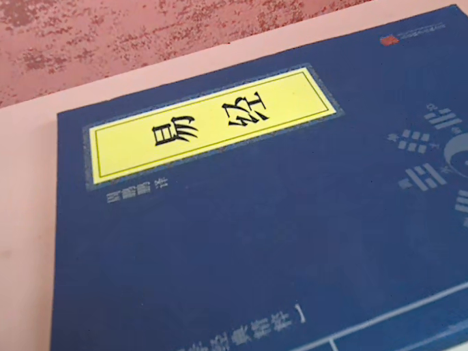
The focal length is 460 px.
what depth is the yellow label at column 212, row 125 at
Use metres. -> 0.175 metres
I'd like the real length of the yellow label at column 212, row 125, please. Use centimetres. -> 9.2 centimetres
